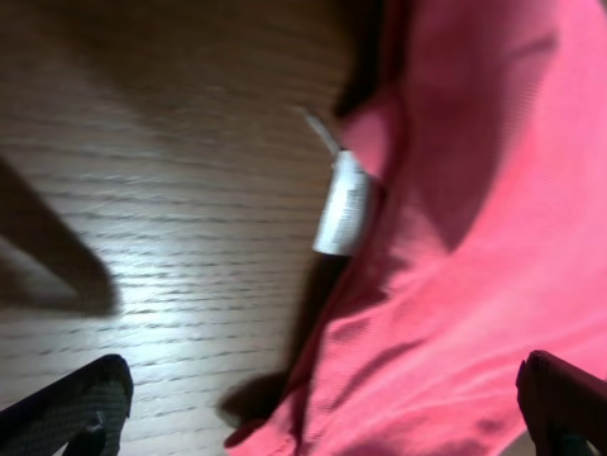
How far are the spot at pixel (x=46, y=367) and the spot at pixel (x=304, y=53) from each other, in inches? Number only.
3.9
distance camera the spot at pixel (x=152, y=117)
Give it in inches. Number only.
3.5
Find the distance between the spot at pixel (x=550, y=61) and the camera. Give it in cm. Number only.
9.2
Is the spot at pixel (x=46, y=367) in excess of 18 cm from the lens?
no
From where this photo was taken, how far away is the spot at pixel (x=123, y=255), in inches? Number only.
3.9
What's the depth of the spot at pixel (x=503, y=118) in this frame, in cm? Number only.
9.3
